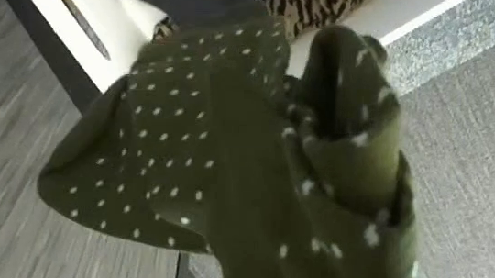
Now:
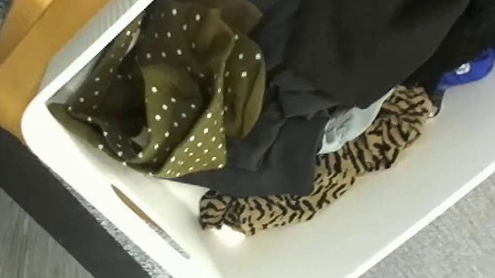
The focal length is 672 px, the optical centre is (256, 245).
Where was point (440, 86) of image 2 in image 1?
out of view
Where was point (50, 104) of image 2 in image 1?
out of view
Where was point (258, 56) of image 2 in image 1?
out of view
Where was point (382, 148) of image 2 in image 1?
out of view
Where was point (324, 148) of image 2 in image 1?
out of view
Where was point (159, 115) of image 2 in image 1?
out of view
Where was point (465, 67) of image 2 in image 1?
out of view
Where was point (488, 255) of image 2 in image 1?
out of view
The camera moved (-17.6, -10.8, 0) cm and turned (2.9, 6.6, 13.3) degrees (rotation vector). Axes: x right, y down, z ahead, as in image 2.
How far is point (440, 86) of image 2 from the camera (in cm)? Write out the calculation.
In image 1: out of view, so can't triangulate
Depth ≈ 64.9 cm
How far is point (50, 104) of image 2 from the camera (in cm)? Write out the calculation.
In image 1: out of view, so can't triangulate
Depth ≈ 52.6 cm
